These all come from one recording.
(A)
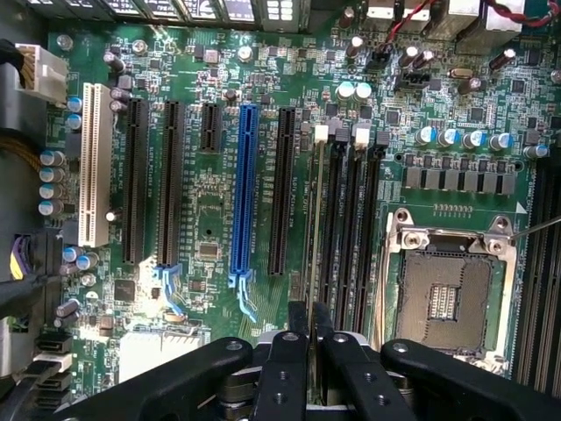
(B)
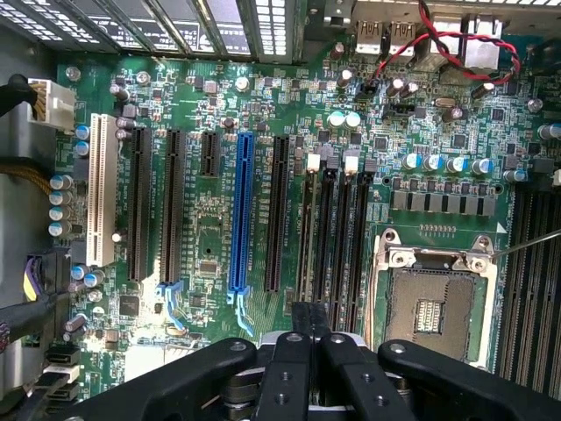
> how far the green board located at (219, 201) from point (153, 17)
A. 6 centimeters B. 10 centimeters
B
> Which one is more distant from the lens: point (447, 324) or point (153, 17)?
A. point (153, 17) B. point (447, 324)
B
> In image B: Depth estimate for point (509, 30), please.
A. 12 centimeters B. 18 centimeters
B
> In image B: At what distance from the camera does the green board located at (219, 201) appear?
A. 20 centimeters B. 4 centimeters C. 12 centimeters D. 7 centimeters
A
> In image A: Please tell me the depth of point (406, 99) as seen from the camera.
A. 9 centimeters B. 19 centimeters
B
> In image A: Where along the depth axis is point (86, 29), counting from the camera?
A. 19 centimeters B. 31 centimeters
A
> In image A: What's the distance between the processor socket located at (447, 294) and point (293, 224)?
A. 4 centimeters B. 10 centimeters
B
